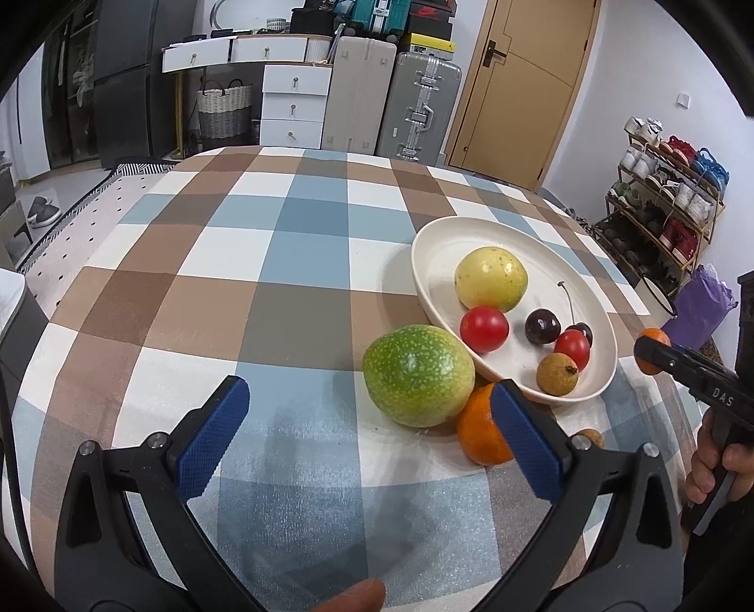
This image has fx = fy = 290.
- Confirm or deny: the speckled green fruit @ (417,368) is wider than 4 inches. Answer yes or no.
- No
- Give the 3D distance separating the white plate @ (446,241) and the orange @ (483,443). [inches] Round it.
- 7 inches
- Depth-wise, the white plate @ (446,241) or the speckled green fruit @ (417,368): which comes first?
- The speckled green fruit
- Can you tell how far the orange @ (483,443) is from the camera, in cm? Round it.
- 11 centimetres
